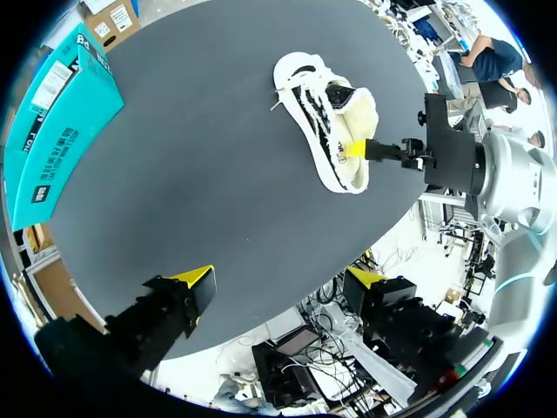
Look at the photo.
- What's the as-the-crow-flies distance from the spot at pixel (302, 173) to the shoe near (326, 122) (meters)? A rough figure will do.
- 0.11 m
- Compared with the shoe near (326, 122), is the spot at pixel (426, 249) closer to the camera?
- no
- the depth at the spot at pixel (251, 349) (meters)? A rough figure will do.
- 1.20 m
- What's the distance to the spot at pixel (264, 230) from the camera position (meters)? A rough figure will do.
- 0.29 m
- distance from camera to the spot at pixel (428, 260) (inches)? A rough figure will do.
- 68 in
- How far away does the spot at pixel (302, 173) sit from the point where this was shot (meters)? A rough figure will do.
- 0.30 m
